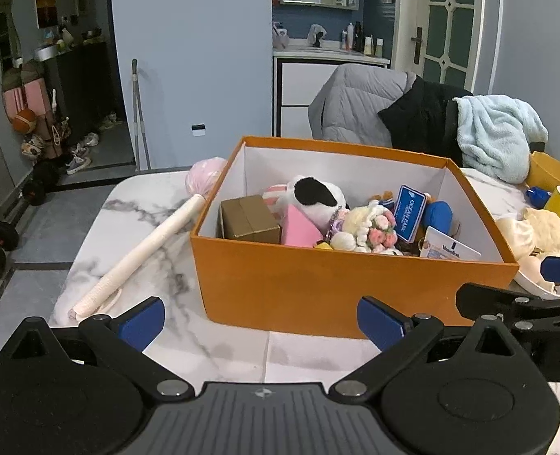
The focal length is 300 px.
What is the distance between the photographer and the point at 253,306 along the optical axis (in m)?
0.271

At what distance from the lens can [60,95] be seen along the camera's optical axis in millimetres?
1952

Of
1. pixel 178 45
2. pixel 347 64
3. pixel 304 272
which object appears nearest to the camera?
pixel 304 272

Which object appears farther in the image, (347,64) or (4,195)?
(4,195)

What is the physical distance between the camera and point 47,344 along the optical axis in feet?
0.205

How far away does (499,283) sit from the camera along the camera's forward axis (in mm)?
223

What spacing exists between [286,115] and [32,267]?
179.6cm

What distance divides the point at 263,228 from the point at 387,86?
794mm

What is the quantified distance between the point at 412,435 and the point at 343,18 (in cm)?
252.4

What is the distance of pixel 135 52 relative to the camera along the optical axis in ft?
4.575

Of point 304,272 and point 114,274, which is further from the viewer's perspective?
point 114,274

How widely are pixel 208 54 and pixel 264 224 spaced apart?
1617 millimetres

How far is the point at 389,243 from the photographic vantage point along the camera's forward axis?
0.319 metres

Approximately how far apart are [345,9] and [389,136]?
166.7 cm

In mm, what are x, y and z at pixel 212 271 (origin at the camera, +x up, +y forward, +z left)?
(-37, 246, 55)

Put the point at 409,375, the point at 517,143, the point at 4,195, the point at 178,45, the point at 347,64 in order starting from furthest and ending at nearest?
the point at 4,195
the point at 178,45
the point at 347,64
the point at 517,143
the point at 409,375

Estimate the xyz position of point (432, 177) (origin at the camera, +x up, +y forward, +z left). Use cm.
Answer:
(7.1, 39.2, -21.8)

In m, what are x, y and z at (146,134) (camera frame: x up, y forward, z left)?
(0.589, 1.727, 0.832)

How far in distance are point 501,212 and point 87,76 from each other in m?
3.372

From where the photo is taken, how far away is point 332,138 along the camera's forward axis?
3.063 ft

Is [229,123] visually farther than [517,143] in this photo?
Yes

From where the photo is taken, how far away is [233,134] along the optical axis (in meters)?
1.858

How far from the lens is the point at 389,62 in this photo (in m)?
1.702
